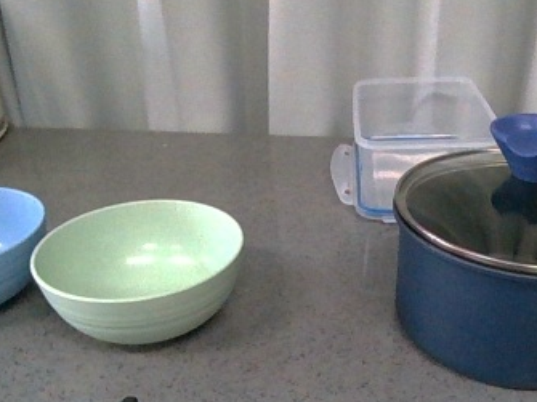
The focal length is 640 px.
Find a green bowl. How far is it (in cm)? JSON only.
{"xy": [137, 273], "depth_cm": 47.2}
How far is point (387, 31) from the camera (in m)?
0.722
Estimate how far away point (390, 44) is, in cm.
72.9
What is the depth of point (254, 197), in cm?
62.1
